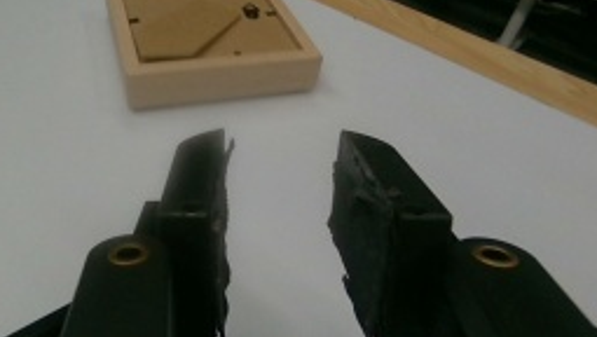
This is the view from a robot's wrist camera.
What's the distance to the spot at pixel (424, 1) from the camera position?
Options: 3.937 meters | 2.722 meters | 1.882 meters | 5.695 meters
1.882 meters

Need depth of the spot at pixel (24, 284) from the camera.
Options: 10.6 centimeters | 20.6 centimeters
20.6 centimeters

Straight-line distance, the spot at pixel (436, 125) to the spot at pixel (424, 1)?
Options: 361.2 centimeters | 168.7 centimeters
168.7 centimeters

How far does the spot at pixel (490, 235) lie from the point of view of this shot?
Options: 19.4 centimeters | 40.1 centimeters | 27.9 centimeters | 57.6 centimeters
27.9 centimeters

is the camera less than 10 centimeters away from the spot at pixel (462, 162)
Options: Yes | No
No

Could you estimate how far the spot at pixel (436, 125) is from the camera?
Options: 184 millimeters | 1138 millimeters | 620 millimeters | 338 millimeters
338 millimeters

